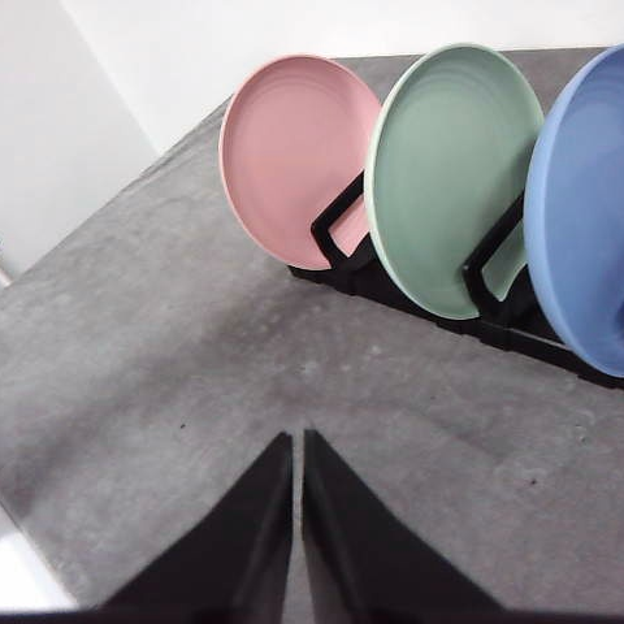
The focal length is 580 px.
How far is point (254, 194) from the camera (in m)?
0.548
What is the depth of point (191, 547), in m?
0.079
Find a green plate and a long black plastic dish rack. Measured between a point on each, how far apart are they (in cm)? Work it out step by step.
Green plate: pixel (459, 122), depth: about 45.1 cm
Long black plastic dish rack: pixel (511, 324), depth: about 44.5 cm
Offset across the image: about 15.9 cm
Depth offset = 45.1 - 44.5 = 0.6 cm
Distance = sqrt(offset across the image^2 + depth offset^2) = sqrt(15.9^2 + 0.6^2) = 15.9 cm
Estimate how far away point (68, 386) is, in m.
0.643
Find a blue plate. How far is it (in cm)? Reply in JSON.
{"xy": [612, 194], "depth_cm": 38.8}
